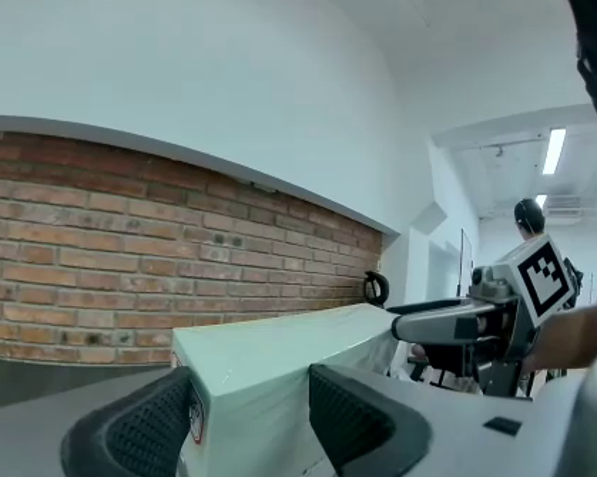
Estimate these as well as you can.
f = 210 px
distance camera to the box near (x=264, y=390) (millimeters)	80
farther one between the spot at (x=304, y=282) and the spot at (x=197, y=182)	spot at (x=304, y=282)
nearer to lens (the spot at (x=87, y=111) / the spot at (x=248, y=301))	spot at (x=87, y=111)
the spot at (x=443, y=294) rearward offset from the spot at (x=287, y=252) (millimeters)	1366
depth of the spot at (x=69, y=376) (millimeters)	290
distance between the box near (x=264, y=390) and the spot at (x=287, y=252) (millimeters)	837
